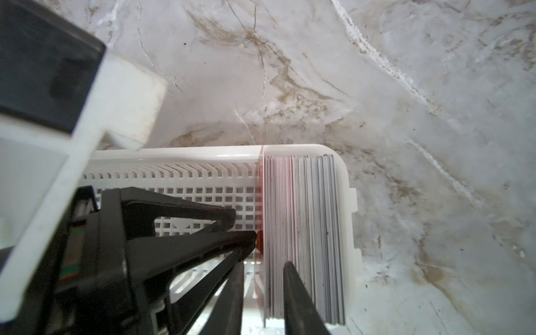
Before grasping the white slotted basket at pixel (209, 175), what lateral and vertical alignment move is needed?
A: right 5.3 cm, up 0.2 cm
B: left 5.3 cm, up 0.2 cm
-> B
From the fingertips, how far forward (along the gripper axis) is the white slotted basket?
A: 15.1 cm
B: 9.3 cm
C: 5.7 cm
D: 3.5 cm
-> B
